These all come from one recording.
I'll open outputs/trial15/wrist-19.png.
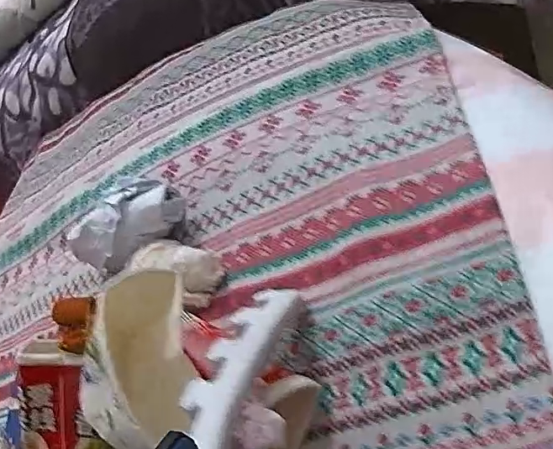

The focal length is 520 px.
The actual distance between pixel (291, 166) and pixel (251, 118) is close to 67 mm.
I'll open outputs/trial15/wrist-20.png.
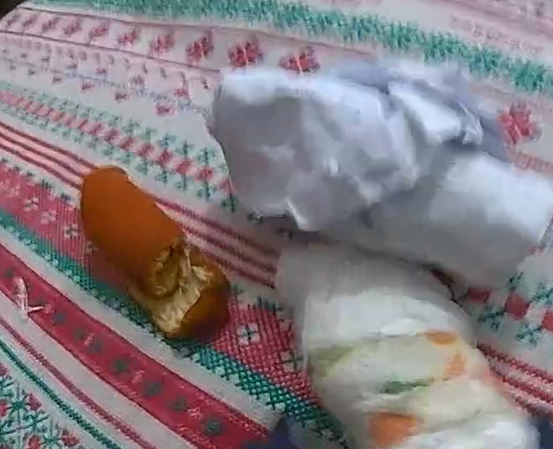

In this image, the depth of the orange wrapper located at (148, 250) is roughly 149 mm.
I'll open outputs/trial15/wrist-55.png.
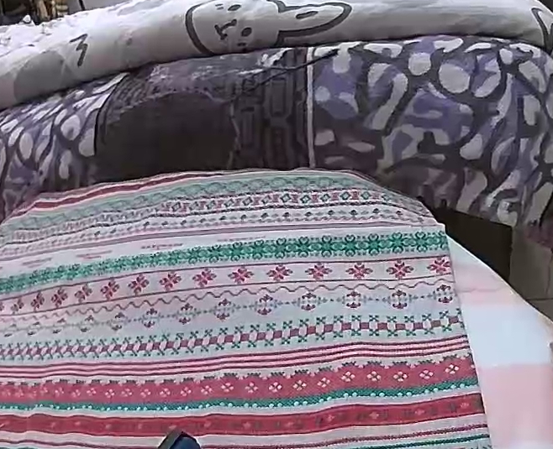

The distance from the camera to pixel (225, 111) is 568 mm.
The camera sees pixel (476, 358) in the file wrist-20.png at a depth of 100 mm.
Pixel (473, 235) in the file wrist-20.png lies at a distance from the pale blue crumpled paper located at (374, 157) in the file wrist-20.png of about 26 mm.
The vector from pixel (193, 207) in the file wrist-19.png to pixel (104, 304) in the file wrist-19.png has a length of 159 mm.
